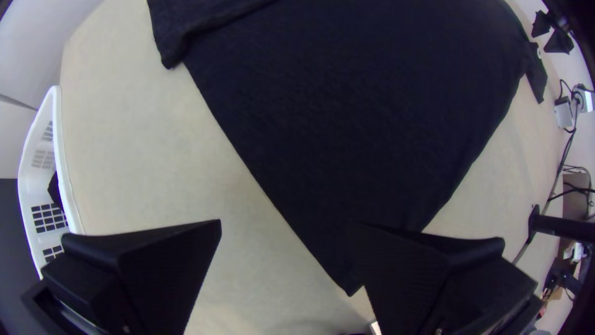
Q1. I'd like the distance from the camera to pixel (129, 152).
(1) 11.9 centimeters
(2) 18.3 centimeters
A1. 2

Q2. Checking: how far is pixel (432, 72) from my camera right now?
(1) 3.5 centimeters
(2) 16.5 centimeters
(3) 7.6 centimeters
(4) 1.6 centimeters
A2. 2

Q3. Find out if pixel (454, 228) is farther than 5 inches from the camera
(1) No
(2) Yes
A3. 2

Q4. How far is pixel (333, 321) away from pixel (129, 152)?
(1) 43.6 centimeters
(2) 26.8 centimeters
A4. 2

